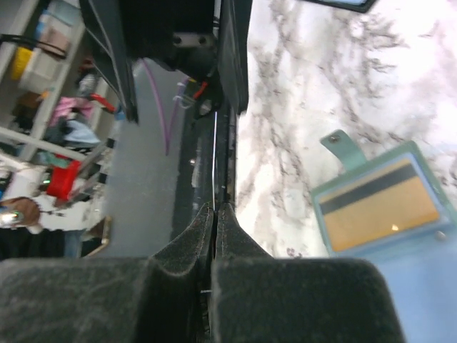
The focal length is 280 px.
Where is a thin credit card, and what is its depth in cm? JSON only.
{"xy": [389, 201], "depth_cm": 22.5}
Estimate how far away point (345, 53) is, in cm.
31.5
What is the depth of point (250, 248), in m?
0.09
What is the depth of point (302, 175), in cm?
30.9
